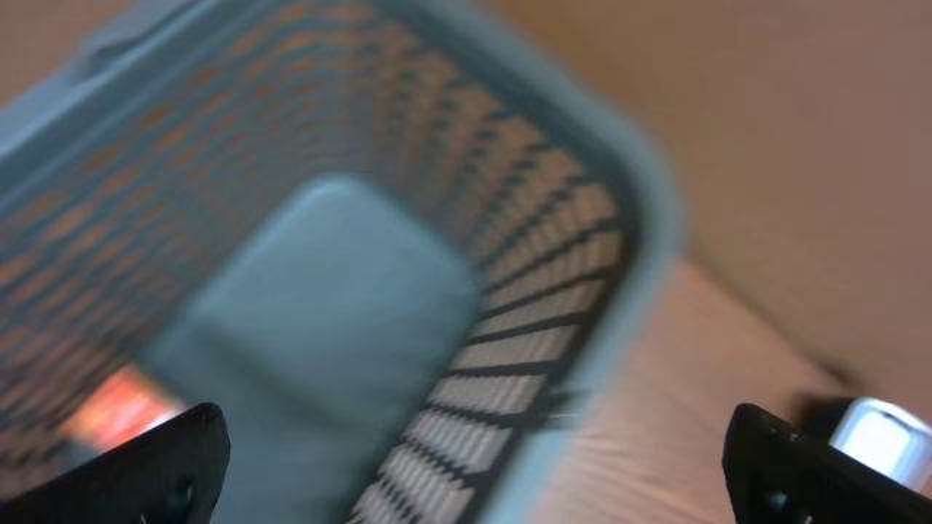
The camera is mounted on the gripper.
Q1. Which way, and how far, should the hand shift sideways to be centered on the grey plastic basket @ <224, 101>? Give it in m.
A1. left: 0.155 m

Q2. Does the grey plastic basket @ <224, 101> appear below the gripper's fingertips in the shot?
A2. no

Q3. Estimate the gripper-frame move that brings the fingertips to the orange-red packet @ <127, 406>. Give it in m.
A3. left: 0.268 m / down: 0.192 m / forward: 0.210 m

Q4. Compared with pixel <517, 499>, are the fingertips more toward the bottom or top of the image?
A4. top

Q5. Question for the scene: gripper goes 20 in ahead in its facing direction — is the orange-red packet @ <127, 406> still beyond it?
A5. no

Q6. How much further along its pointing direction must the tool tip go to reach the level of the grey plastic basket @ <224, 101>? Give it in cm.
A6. 24.5 cm

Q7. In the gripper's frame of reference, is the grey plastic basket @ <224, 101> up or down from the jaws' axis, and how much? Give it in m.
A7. up: 0.033 m

